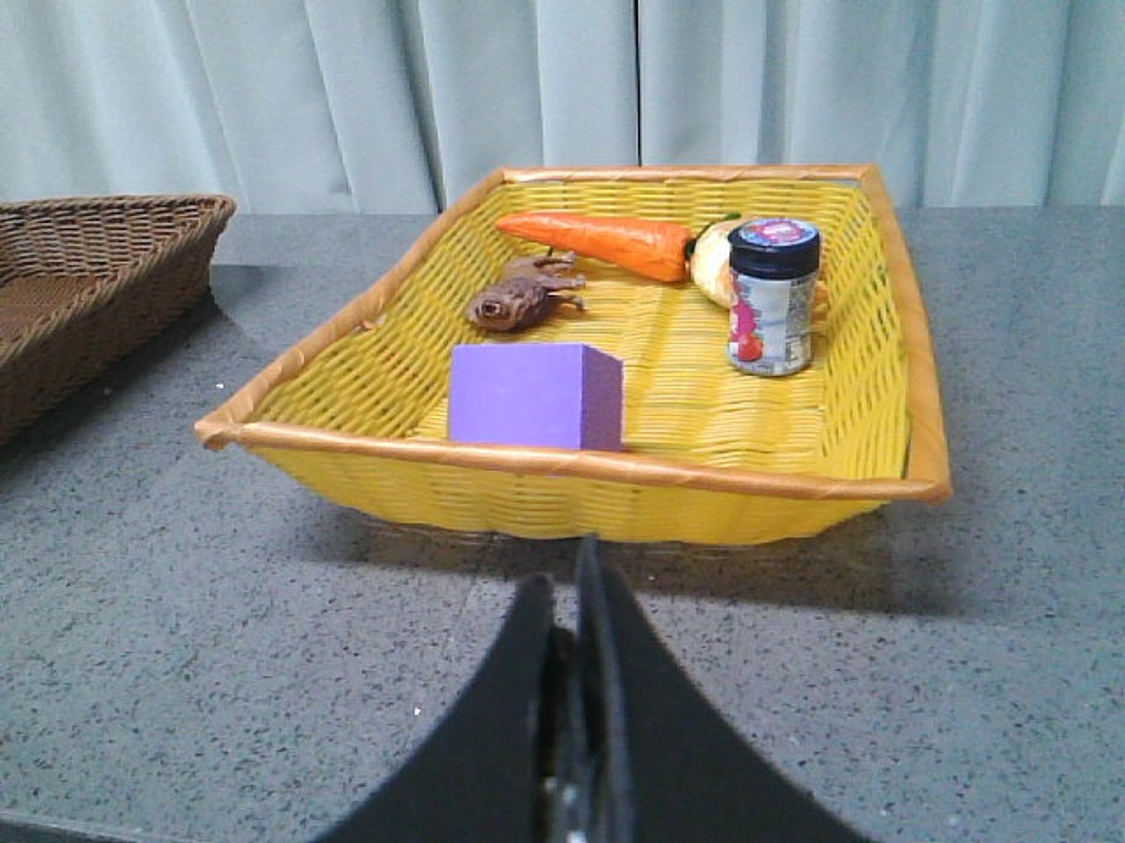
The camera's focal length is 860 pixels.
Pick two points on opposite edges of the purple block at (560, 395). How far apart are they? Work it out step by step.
True size ≈ 7.9 cm
Edge pixels: (449, 393), (623, 397)
Size in pixels = √((623 - 449)² + (397 - 393)²) = 174 px
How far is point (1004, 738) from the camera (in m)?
0.290
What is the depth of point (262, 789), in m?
0.295
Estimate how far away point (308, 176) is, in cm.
84.1
